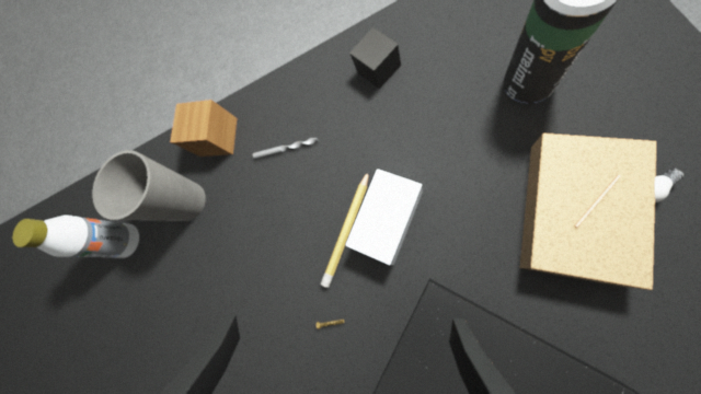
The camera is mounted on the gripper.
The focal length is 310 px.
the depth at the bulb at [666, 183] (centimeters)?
27.7 cm
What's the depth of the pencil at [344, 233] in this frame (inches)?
13.9 in
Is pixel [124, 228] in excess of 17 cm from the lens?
yep
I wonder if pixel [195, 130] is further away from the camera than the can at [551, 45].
yep
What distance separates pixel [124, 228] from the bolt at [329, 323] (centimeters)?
31.0 cm
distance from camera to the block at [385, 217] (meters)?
0.317 m
